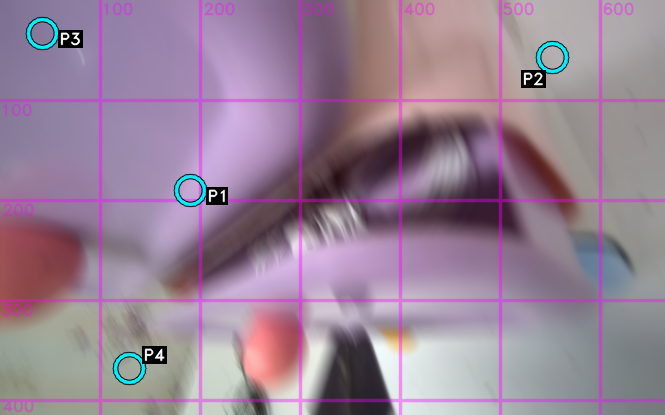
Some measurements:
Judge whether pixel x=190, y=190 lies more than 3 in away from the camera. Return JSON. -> {"result": false}
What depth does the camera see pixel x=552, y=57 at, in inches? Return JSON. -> {"result_in": 6.5}
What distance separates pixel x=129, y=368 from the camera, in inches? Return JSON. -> {"result_in": 21.8}
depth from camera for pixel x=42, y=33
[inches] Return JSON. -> {"result_in": 1.4}
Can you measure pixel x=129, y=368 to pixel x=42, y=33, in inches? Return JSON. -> {"result_in": 27.4}
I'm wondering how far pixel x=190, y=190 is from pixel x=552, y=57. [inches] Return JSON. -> {"result_in": 8.8}
